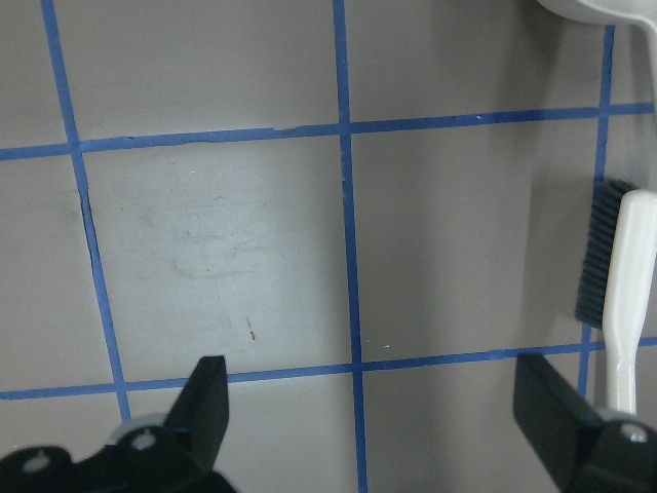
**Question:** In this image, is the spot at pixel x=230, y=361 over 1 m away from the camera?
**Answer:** No

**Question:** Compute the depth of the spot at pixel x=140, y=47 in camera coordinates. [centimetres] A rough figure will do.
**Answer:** ~40 cm

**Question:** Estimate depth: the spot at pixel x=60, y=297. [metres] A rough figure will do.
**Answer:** ~0.45 m

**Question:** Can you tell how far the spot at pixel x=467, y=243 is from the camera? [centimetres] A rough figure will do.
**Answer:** ~46 cm

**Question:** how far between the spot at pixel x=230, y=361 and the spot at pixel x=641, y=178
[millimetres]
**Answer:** ~438 mm

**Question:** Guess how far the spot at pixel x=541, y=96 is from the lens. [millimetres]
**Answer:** ~435 mm

